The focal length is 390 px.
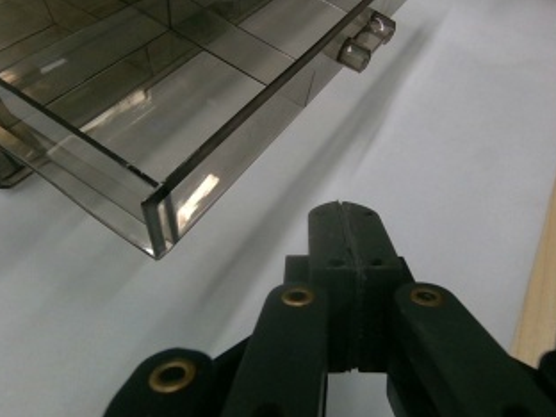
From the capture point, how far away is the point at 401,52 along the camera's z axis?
22.4 cm

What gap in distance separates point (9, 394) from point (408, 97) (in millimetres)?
204

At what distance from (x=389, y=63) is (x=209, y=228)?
0.14 metres

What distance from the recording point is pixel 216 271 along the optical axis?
138 mm

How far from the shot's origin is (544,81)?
223 mm

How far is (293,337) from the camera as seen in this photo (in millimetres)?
61

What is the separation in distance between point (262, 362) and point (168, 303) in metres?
0.08

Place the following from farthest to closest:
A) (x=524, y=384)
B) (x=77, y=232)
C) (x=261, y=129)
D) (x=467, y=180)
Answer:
(x=467, y=180) → (x=77, y=232) → (x=261, y=129) → (x=524, y=384)

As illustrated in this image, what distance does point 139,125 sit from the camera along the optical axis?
0.567 ft

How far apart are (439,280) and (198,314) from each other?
0.09m

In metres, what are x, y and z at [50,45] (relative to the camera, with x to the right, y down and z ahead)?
(-0.109, -0.079, 0.192)

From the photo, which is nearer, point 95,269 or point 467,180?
point 95,269

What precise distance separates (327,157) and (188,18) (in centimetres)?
11.9

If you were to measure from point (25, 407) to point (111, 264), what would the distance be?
4.6 centimetres

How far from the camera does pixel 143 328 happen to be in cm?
12.5

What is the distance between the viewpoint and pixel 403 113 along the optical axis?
0.637 ft

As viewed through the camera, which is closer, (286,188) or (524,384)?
(524,384)

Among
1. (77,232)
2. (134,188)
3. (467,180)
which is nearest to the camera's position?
(134,188)

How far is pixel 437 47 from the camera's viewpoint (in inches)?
9.09

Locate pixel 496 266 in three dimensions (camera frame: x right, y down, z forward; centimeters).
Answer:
(8.8, 2.3, 14.9)

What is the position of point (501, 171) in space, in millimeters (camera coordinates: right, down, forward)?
(107, -17, 178)

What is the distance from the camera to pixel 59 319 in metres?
0.12

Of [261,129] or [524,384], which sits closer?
[524,384]
